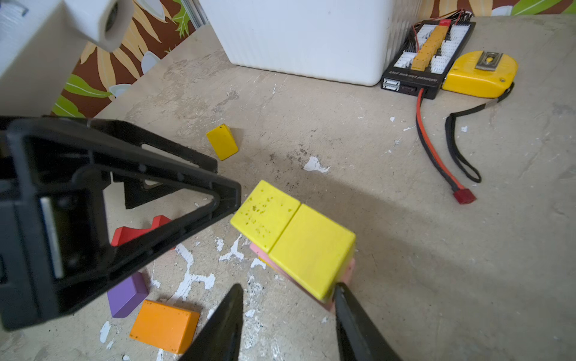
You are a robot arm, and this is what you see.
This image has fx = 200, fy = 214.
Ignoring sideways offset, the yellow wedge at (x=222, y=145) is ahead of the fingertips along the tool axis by 9 inches.
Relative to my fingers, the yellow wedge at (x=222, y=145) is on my left.
